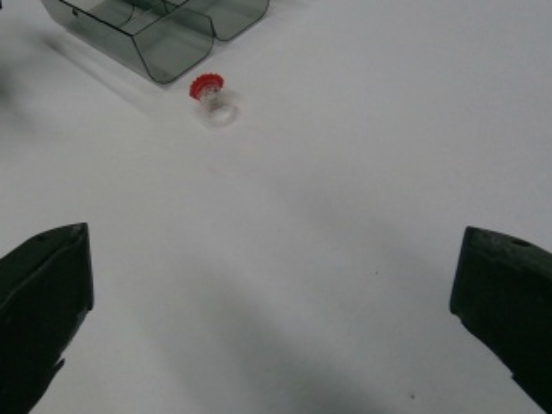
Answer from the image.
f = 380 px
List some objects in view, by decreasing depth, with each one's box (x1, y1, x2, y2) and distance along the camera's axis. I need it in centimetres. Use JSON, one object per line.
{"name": "clear gray plastic tray", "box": [41, 0, 269, 85], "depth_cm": 25.1}
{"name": "small red capped vial", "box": [190, 72, 238, 126], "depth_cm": 23.7}

